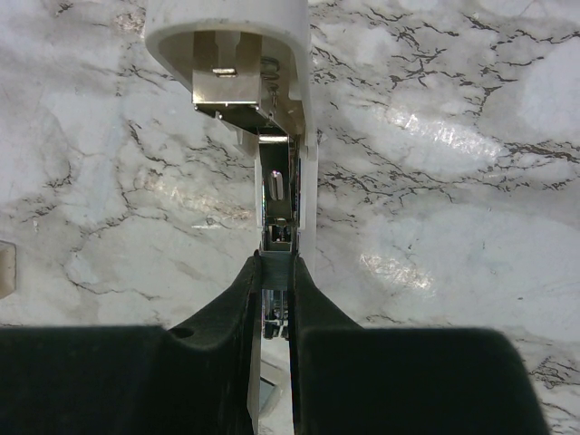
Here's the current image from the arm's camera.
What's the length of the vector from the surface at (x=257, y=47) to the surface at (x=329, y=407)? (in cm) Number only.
5.9
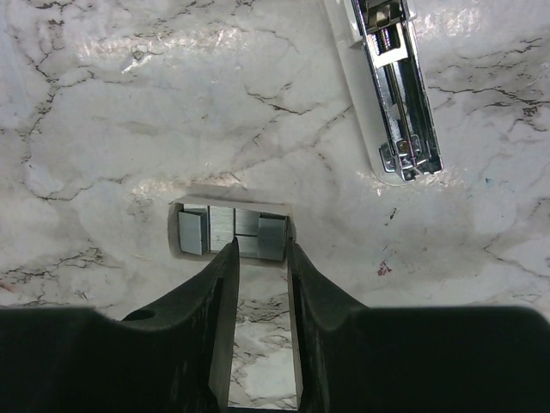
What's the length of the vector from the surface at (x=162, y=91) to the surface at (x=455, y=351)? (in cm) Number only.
15.3
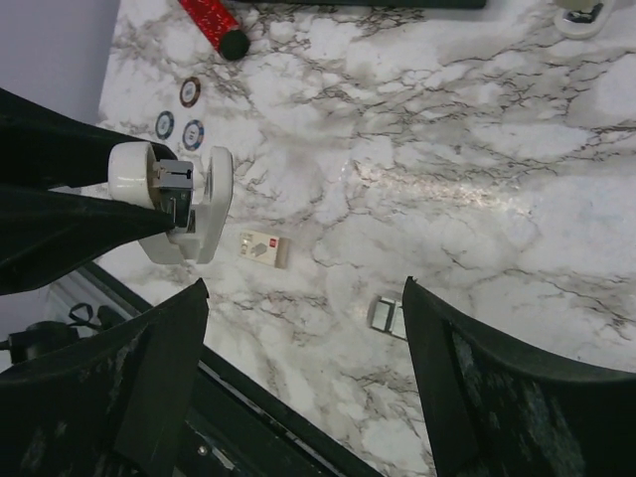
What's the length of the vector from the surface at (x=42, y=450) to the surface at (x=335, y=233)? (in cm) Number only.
31.1
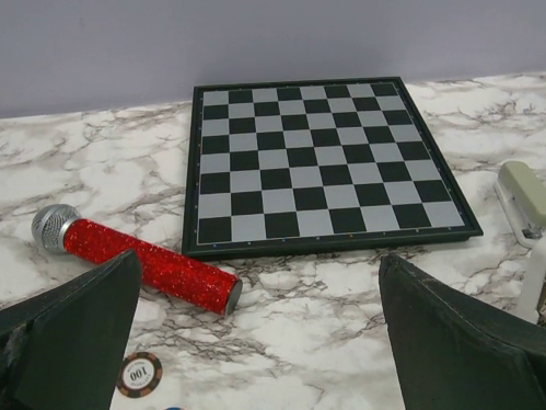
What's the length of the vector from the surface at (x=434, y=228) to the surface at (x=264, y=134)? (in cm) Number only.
24.6
